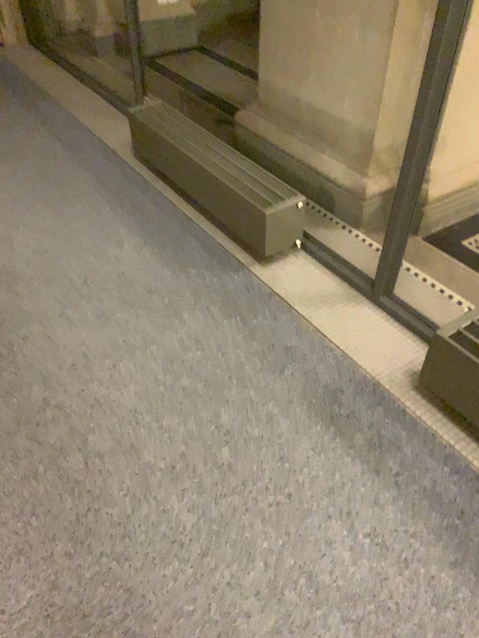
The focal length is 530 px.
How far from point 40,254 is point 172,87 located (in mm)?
1995

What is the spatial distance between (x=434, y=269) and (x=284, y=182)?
0.93 metres

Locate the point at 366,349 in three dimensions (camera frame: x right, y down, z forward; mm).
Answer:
(449, 129, 1848)

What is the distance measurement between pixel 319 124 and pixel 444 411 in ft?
4.79

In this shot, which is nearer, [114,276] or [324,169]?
[114,276]

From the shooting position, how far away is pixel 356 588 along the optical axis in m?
1.26

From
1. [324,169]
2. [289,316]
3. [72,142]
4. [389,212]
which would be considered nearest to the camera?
[389,212]

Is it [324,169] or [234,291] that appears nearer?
[234,291]

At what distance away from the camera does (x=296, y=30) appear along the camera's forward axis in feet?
7.87

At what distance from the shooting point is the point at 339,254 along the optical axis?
7.34ft

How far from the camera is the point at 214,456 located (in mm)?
1530

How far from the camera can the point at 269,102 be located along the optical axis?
2758mm

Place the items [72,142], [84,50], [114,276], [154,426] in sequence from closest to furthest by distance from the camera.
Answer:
[154,426], [114,276], [72,142], [84,50]

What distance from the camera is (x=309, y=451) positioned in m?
1.54

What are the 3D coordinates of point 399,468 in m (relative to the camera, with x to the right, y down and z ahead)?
(0.45, 0.44, 1.49)

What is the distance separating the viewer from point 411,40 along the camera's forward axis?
2.05m

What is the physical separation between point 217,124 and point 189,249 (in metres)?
1.42

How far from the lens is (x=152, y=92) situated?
3.63 metres

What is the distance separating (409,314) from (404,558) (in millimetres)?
807

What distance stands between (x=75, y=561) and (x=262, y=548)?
47cm

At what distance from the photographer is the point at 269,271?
84.4 inches

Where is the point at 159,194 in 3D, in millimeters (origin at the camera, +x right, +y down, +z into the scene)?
(-394, -590, 2643)
